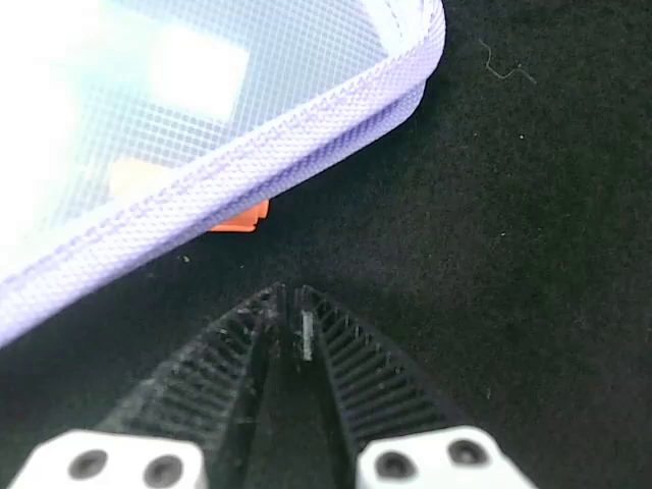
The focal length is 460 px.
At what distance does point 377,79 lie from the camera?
13.0cm

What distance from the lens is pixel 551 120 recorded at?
0.526 ft

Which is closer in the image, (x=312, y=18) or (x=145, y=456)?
(x=145, y=456)

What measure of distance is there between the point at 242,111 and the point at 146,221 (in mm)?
52

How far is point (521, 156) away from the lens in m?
0.158

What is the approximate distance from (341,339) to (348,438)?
0.030m

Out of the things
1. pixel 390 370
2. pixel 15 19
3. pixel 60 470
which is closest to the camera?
pixel 60 470

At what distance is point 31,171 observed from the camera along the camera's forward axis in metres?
0.134

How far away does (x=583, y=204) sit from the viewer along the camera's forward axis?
160mm

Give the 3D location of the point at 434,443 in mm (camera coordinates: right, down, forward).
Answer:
(19, 35, 78)

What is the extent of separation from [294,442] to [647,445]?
123 mm

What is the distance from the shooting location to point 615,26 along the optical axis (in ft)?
0.544

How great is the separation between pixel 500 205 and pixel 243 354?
0.100 metres

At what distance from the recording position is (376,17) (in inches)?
6.11

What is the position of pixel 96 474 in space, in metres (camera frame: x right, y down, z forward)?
(-0.035, 0.037, 0.073)

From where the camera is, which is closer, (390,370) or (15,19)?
(390,370)

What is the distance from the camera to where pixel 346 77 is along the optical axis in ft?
0.500

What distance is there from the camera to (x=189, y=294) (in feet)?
0.461

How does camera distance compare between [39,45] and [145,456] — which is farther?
[39,45]

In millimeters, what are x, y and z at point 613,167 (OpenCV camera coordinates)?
(103, -25, 162)

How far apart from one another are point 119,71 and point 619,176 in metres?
0.169

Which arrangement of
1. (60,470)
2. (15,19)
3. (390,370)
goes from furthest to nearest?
(15,19) > (390,370) > (60,470)

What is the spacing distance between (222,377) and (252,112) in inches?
3.33
